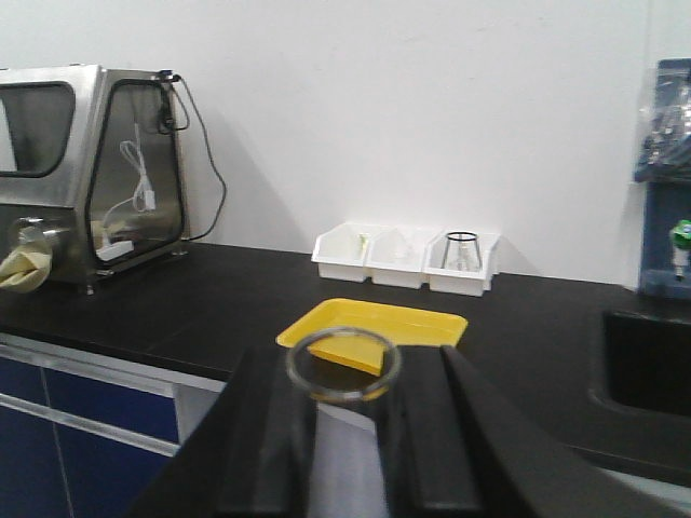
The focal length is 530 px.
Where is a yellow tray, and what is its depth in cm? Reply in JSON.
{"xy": [402, 324], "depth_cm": 116.3}
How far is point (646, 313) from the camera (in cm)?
119.0
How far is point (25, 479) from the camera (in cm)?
141.3
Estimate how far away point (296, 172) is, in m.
1.674
